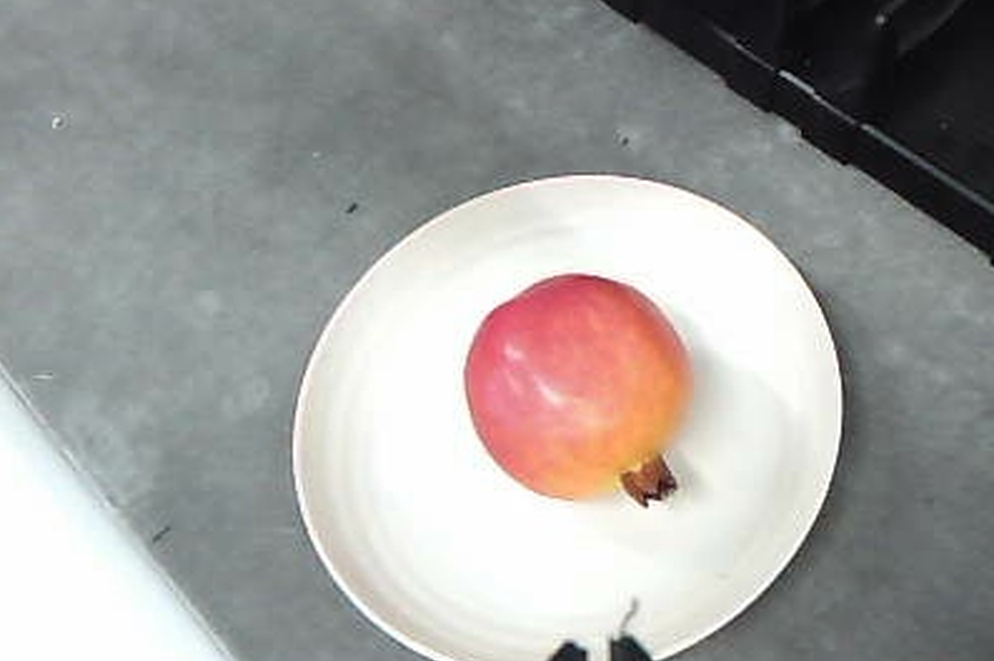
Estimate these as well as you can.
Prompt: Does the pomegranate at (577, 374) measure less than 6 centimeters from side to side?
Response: No.

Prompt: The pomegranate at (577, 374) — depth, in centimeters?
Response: 37.1 centimeters.

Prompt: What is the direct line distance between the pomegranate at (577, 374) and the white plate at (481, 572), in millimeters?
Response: 87 millimeters.

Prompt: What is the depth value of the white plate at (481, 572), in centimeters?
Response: 40.9 centimeters.

